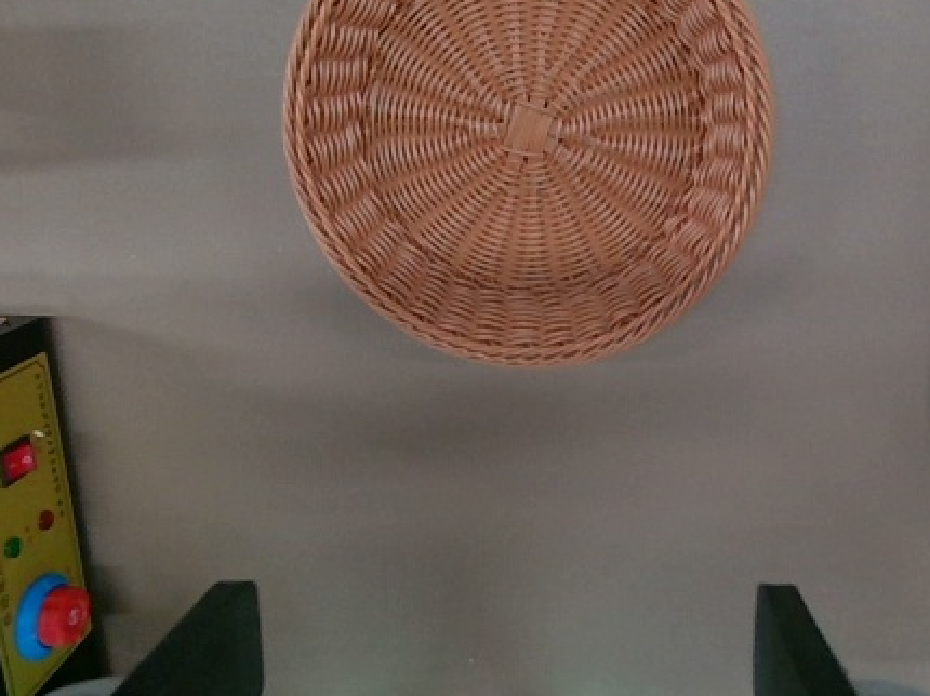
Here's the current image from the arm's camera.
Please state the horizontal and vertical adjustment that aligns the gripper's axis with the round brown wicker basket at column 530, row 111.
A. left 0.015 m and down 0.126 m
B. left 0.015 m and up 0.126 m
B
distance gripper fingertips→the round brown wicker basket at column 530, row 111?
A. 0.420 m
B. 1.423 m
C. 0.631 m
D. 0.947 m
A
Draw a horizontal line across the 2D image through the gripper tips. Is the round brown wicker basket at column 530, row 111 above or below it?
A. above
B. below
A
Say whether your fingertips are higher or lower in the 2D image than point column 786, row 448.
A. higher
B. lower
B
